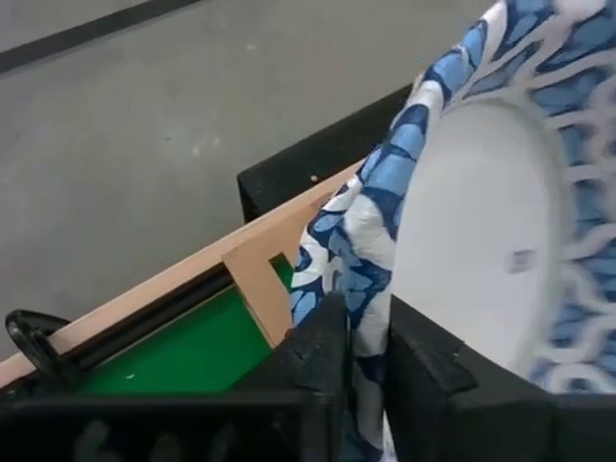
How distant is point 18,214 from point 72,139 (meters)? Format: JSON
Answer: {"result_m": 0.28}
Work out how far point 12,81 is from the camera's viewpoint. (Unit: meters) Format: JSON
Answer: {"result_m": 1.35}
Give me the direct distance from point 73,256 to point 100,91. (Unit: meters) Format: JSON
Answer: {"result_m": 0.55}
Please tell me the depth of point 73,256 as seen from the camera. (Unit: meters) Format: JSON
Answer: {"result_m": 1.21}
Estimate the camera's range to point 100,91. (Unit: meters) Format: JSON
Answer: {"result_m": 1.37}
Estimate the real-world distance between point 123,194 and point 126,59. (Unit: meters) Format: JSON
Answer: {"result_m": 0.49}
